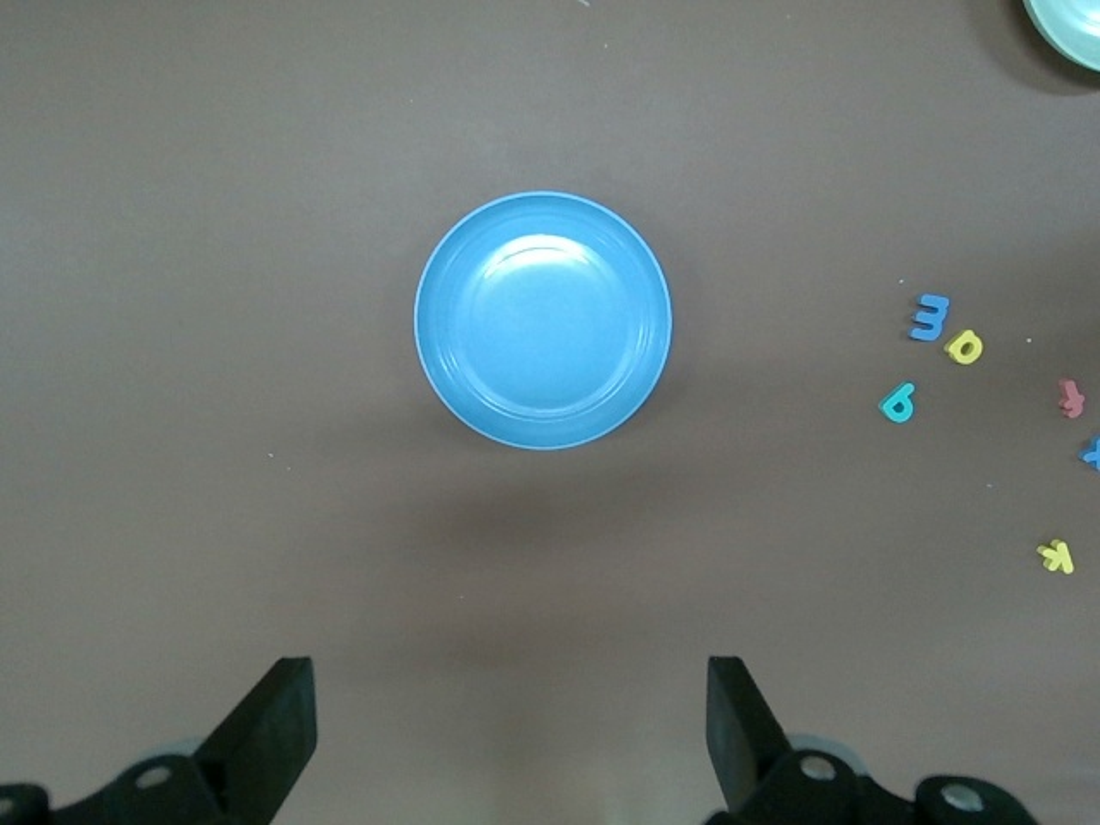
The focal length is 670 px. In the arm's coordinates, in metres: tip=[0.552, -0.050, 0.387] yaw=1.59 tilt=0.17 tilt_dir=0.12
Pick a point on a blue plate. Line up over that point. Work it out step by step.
Blue plate: pixel (543, 308)
Spot straight below the gripper: (533, 376)
Error right in the picture: about 0.009 m
Error up in the picture: about 0.054 m
Picture right, in the arm's axes = (cos(yaw), sin(yaw)) = (cos(1.59), sin(1.59)) = (-0.019, 1.000)
Picture up, in the arm's axes = (-sin(yaw), cos(yaw)) = (-1.000, -0.019)
Move = error right * picture right + error up * picture up = 0.009 * (-0.019, 1.000) + 0.054 * (-1.000, -0.019) = (-0.054, 0.008) m
New position = tip + move = (0.552, -0.050) + (-0.054, 0.008) = (0.498, -0.042) m
Length of the move = sqrt((-0.054)^2 + 0.008^2) = 0.055 m
Lined up to begin with (within 0.02 m)? 0.055 >= 0.02, so no
